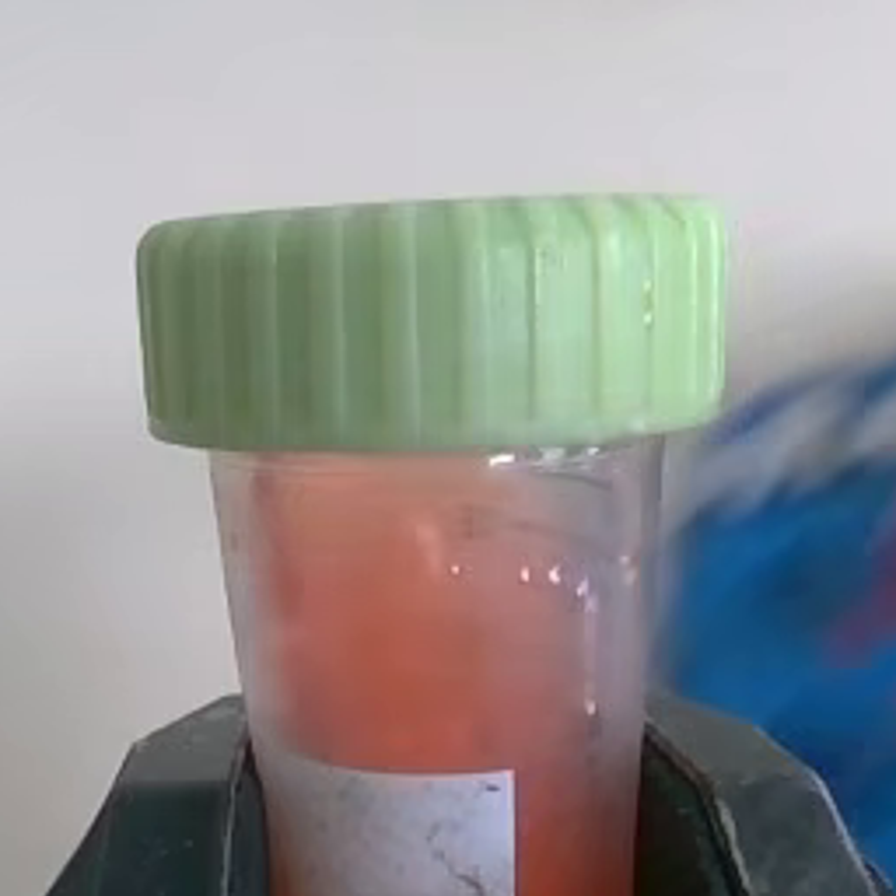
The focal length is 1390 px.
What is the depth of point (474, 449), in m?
0.07
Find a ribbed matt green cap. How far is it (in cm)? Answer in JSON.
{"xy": [463, 323], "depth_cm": 6.7}
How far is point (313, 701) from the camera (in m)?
0.08
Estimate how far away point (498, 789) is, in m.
0.07
